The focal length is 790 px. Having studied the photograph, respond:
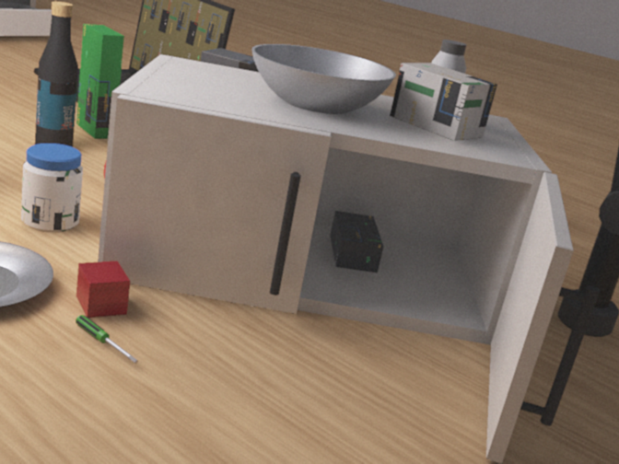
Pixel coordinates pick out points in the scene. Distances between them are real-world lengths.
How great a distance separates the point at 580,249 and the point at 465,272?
31.8 cm

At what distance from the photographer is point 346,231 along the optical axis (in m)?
1.016

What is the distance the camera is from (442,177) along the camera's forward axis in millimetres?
1096

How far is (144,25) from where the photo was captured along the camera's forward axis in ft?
5.870

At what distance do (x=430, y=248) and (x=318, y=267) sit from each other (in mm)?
208

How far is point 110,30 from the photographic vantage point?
133.1 centimetres

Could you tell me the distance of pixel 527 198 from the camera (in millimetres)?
853

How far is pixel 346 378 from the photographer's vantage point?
79.6cm

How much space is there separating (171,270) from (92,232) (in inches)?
7.07

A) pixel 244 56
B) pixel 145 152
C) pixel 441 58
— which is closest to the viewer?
pixel 145 152

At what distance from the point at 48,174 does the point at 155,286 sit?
202 mm

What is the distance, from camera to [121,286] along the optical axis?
815 mm

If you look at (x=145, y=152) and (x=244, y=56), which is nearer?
(x=145, y=152)

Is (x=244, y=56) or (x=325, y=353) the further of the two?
(x=244, y=56)

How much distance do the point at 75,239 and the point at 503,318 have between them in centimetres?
52.2

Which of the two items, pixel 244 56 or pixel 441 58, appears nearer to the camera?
pixel 441 58

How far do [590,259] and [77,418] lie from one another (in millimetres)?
643

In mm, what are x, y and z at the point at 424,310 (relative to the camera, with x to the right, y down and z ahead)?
(135, 93, 934)

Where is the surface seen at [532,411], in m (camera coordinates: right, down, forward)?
(0.200, 0.162, 0.713)

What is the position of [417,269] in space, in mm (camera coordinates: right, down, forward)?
(143, 49, 1044)

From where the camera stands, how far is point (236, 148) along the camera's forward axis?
82.7cm

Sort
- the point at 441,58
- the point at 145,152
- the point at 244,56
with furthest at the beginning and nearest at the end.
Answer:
1. the point at 244,56
2. the point at 441,58
3. the point at 145,152

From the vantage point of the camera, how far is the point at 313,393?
0.761 meters
